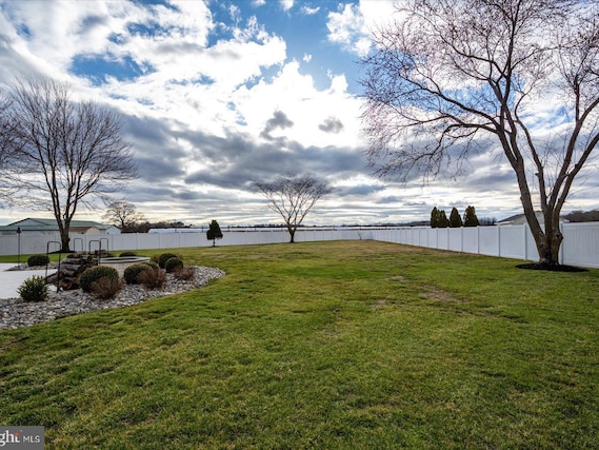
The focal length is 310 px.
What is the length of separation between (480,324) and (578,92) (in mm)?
10040

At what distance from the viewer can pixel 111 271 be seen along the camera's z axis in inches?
297

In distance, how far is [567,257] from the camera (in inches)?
416

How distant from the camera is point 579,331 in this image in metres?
4.15

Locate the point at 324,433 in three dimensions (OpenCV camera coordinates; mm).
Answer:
(181, 1468, 2196)

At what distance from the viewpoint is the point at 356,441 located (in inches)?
83.1

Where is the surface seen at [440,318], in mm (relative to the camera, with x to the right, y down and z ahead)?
(2246, 1490, 4900)

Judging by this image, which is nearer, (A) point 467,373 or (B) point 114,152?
(A) point 467,373

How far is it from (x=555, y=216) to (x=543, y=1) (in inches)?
259

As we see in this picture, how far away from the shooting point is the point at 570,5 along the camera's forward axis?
8.80 m

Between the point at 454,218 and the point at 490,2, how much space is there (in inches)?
933

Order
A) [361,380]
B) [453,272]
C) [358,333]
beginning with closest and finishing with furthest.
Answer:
[361,380], [358,333], [453,272]

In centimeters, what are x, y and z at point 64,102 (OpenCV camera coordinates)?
(-1547, -806, 2111)

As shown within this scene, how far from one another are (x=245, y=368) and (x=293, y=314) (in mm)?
2116

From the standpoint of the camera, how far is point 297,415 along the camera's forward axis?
2.41m

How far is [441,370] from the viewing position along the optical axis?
10.2 feet

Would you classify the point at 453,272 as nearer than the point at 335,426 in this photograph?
No

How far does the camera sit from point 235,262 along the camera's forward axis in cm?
1442

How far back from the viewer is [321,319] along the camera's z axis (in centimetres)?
501

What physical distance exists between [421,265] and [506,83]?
713 cm

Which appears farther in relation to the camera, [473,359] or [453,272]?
[453,272]

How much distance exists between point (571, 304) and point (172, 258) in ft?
34.9

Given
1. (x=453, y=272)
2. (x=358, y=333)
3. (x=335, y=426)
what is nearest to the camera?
(x=335, y=426)
